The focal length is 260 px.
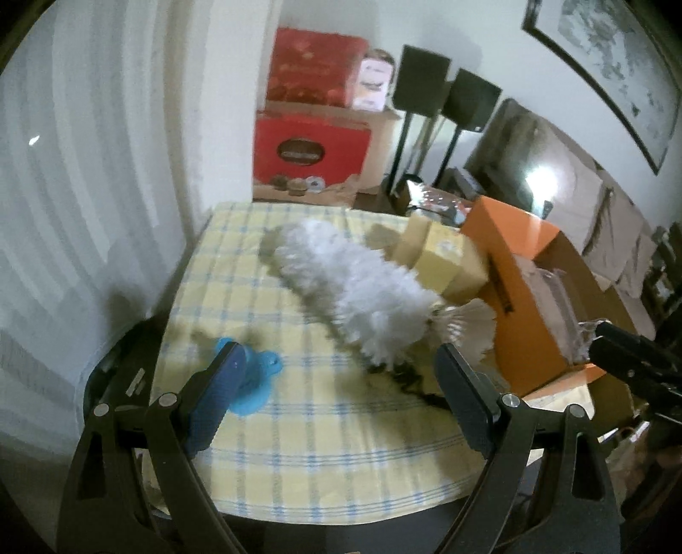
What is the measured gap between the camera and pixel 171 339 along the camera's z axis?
0.728 feet

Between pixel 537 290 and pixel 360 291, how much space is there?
373 mm

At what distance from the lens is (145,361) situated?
1.193 feet

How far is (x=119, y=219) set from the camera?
279mm

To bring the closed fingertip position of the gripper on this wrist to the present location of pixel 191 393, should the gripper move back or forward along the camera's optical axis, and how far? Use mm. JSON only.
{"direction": "back", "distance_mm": 60}

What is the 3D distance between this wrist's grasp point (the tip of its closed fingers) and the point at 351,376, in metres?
0.120

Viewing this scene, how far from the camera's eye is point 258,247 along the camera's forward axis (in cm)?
32.4

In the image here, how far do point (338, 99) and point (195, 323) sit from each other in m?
0.610

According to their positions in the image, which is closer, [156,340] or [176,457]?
[176,457]

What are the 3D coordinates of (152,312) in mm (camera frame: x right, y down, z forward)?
(-368, 75, 423)

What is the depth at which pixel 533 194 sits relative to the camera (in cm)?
63.9

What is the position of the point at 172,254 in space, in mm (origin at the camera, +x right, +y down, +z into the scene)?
(-290, -35, 392)

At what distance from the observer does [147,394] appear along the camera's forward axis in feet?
1.084

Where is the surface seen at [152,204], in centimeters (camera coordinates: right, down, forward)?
(-27.0, -10.2, 30.2)

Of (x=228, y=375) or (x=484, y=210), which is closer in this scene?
(x=228, y=375)

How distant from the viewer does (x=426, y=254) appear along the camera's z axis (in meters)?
0.293

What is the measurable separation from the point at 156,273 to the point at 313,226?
32.6cm

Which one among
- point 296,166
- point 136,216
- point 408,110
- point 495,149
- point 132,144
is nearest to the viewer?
point 132,144

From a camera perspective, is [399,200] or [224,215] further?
[399,200]

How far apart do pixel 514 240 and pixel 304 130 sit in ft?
1.673

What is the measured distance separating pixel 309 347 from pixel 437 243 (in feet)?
0.621

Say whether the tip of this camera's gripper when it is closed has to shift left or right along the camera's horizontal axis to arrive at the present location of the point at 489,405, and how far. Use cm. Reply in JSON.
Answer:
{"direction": "right", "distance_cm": 4.8}

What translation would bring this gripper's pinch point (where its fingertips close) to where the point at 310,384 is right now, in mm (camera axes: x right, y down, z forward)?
(-25, 64, 92)

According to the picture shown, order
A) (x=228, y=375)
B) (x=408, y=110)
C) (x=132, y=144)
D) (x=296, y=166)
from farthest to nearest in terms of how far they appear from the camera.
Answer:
(x=408, y=110), (x=296, y=166), (x=132, y=144), (x=228, y=375)

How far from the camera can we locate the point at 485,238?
328 mm

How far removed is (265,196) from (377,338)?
57.1 cm

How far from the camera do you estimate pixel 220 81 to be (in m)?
0.270
